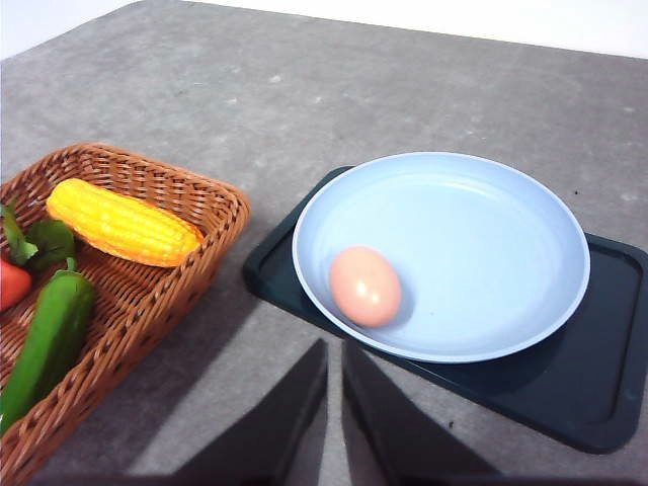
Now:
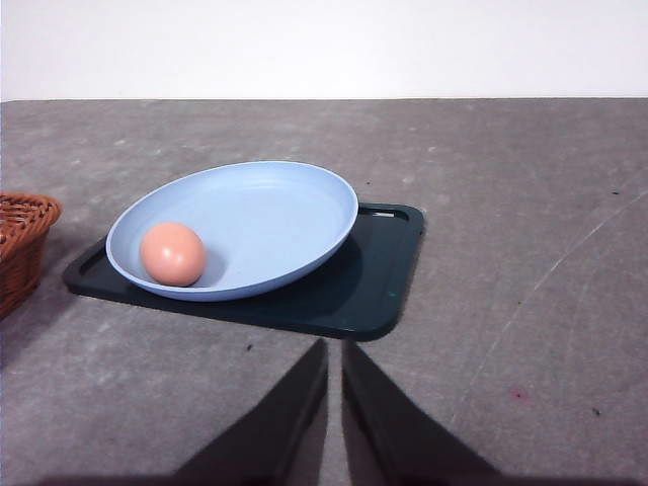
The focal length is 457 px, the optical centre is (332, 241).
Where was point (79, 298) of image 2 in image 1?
[259, 302]
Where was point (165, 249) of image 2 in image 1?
[360, 283]
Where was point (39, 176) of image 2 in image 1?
[199, 116]
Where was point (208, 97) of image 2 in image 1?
[365, 21]
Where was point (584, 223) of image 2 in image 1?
out of view
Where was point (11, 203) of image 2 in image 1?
[196, 187]
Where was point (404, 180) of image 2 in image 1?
[624, 197]
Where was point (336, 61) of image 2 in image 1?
out of view
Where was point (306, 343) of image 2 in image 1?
[518, 438]
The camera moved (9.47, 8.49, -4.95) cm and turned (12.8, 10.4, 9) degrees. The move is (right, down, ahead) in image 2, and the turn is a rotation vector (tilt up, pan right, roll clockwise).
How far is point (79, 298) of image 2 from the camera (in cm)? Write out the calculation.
Same point in image 1: (259, 302)
Lens distortion: small
With the camera's turn undone = (259, 302) rotated by (-12.8, -10.4, -9) degrees = (183, 436)
Shift in y = 436 − 298 = 138 px
Pixels from centre = 436 − 241 = 195 px
Depth = (focal length × move down − pixels from centre × move ahead) / shift = (457 × 8.49 − 195 × (-4.95)) / 138 = (3879.93 − (-965.25)) / 138 = 4845.18 / 138 = 35.1 cm
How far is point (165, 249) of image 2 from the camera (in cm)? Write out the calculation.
Same point in image 1: (360, 283)
Lens distortion: small
With the camera's turn undone = (360, 283) rotated by (-12.8, -10.4, -9) degrees = (291, 392)
Shift in y = 392 − 249 = 143 px
Pixels from centre = 392 − 241 = 151 px
Depth = (focal length × move down − pixels from centre × move ahead) / shift = (457 × 8.49 − 151 × (-4.95)) / 143 = (3879.93 − (-747.45)) / 143 = 4627.38 / 143 = 32.4 cm
